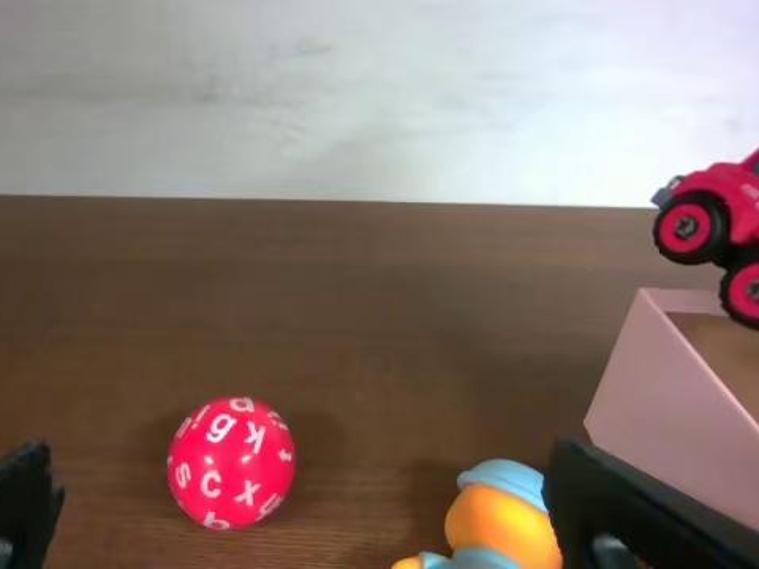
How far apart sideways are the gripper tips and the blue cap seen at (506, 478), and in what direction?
right 9.1 centimetres
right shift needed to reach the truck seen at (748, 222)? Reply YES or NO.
YES
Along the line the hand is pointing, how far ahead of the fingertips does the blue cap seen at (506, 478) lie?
around 9.9 centimetres
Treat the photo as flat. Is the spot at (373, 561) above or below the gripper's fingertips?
below
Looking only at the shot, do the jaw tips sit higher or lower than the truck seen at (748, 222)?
lower
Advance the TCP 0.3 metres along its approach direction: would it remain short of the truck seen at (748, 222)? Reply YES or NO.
NO
